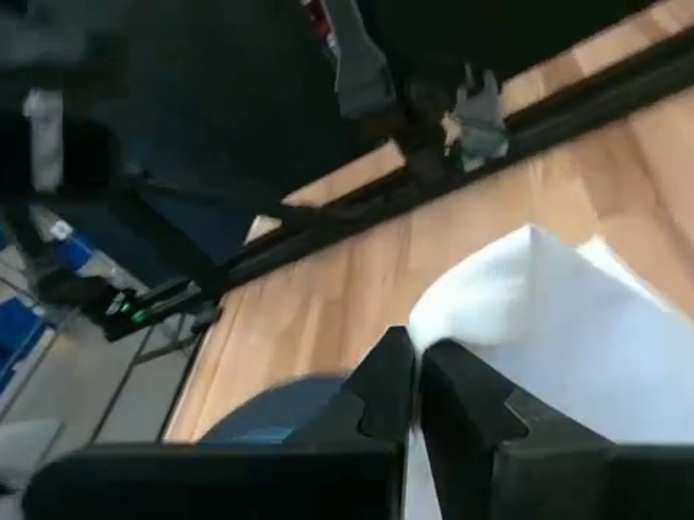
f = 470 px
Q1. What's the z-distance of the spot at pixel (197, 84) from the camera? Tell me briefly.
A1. Relative to the camera, the spot at pixel (197, 84) sits at a depth of 96.6 cm.

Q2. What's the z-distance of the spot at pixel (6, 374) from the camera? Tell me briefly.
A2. Relative to the camera, the spot at pixel (6, 374) sits at a depth of 258.8 cm.

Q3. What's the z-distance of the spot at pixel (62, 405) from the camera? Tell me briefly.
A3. Relative to the camera, the spot at pixel (62, 405) sits at a depth of 283.3 cm.

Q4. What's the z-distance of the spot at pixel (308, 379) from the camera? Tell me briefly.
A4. Relative to the camera, the spot at pixel (308, 379) sits at a depth of 45.4 cm.

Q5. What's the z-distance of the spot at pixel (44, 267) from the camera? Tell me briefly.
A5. Relative to the camera, the spot at pixel (44, 267) sits at a depth of 72.6 cm.

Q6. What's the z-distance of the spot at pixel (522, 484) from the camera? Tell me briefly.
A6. Relative to the camera, the spot at pixel (522, 484) sits at a depth of 4.9 cm.

